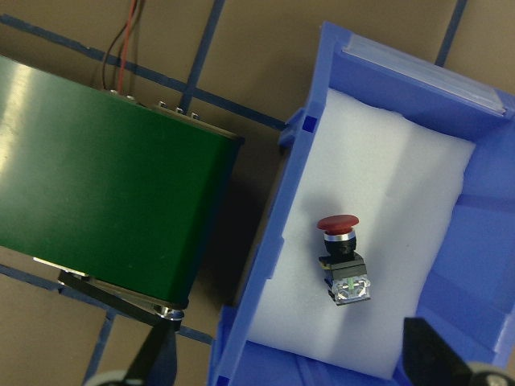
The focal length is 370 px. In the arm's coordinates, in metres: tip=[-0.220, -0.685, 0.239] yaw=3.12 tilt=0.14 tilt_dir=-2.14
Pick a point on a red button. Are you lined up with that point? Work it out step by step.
Red button: pixel (340, 224)
Where the gripper would land: (266, 277)
Error right in the picture ≈ 0.073 m
Error up in the picture ≈ 0.029 m
Picture right, in the arm's axes = (cos(yaw), sin(yaw)) = (cos(3.12), sin(3.12)) = (-1.000, 0.022)
Picture up, in the arm's axes = (-sin(yaw), cos(yaw)) = (-0.022, -1.000)
Move = error right · picture right + error up · picture up = 0.073 · (-1.000, 0.022) + 0.029 · (-0.022, -1.000) = (-0.074, -0.027) m
Goal = tip + move = (-0.220, -0.685) + (-0.074, -0.027) = (-0.294, -0.712) m
Length of the move = √((-0.074)² + (-0.027)²) = 0.079 m
Lined up (within 0.02 m)? 0.079 ≥ 0.02, so no
